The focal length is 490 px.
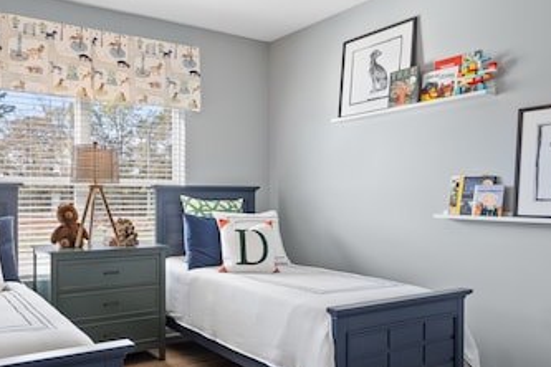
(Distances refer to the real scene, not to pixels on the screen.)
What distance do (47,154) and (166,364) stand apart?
170 centimetres

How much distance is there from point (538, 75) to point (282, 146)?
6.64 feet

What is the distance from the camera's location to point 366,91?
3.78m

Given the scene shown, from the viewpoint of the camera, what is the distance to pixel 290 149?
14.5ft

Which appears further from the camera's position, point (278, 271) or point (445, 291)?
point (278, 271)

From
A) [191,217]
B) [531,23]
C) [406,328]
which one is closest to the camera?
[406,328]

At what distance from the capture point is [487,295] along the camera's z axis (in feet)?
10.4

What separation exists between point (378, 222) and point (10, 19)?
9.63 feet

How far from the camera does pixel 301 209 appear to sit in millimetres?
4316

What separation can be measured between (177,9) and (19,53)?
123cm

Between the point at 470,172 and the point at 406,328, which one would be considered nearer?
the point at 406,328

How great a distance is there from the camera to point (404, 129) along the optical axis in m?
3.60

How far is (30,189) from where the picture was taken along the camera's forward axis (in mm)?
3230

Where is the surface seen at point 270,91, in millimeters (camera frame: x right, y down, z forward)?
(-79, -837, 4622)

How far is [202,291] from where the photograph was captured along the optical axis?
3.17 metres

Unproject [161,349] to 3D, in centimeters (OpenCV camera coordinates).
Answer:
(-79, 115, 326)

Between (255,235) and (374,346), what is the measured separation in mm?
1189

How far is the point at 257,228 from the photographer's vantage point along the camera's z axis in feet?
11.1

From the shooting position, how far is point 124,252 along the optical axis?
10.2 ft

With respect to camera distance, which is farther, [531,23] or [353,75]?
[353,75]

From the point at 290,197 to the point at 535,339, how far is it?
6.77 ft

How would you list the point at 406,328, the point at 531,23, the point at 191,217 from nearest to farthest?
1. the point at 406,328
2. the point at 531,23
3. the point at 191,217

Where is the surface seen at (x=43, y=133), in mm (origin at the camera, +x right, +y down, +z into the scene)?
(-1661, -365, 3284)
